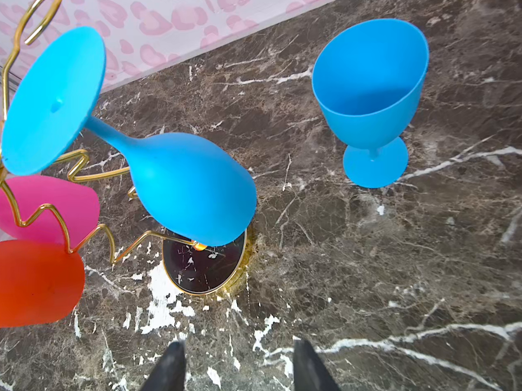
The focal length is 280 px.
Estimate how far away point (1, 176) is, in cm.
18.7
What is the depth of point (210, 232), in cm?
23.0
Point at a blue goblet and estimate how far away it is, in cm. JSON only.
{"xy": [372, 64], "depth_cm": 26.1}
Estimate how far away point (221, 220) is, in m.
0.225
